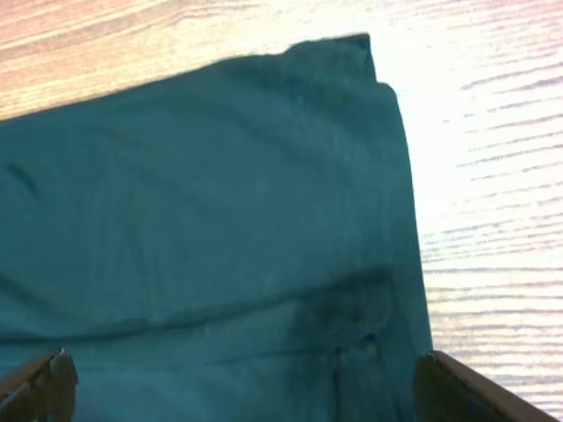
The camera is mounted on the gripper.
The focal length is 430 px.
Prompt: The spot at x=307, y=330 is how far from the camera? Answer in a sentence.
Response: The camera's distance to the spot at x=307, y=330 comes out to 29.2cm.

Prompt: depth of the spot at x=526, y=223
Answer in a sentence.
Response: The spot at x=526, y=223 sits 27.8cm from the camera.

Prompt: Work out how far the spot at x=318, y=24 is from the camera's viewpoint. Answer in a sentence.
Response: The image puts the spot at x=318, y=24 at a depth of 30.4cm.

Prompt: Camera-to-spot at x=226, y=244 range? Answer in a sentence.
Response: From where the picture was taken, the spot at x=226, y=244 is about 30.4cm away.

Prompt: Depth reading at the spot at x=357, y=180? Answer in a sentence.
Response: The spot at x=357, y=180 has a depth from the camera of 29.4cm.

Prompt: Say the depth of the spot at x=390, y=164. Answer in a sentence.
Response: The range from the camera to the spot at x=390, y=164 is 29.1cm.

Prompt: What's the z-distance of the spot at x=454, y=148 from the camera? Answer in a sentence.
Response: The camera is separated from the spot at x=454, y=148 by 28.7cm.

